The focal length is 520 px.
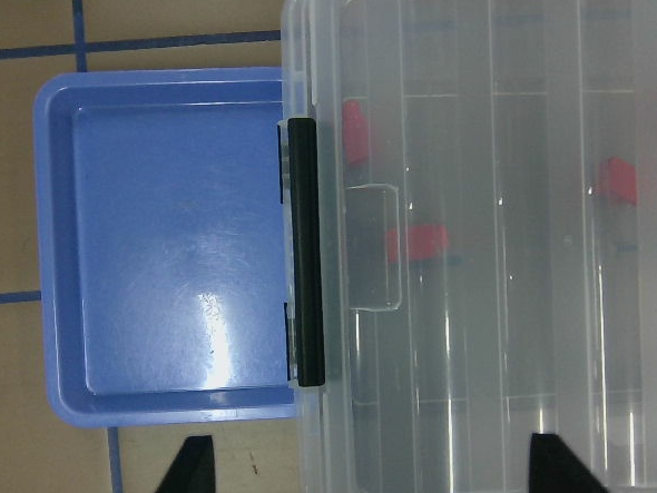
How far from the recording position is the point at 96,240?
51.0cm

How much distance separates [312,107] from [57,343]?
1.095 feet

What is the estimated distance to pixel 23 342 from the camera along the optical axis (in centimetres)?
51.0

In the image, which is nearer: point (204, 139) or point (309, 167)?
point (309, 167)

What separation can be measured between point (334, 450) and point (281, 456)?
18.9 cm

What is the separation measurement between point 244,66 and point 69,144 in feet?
0.61

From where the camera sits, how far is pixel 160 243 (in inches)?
20.13

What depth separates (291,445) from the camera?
1.683 feet

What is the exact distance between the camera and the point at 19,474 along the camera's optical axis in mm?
511

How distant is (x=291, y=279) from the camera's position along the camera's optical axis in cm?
35.0

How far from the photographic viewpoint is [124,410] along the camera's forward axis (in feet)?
1.62

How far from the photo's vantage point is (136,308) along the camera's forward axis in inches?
20.09

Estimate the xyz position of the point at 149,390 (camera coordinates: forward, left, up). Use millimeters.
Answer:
(510, 177, -142)

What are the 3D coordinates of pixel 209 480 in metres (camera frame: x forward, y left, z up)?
(0.141, 0.033, -0.064)

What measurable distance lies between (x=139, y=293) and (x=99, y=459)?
0.17 metres

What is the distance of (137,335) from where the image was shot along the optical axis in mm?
510

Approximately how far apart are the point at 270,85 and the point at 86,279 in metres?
0.26

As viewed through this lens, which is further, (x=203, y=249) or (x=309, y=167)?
(x=203, y=249)

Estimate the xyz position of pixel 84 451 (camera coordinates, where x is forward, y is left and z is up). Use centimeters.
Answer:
(51.1, 24.2, -20.3)

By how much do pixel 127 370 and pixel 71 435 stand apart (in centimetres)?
8.6
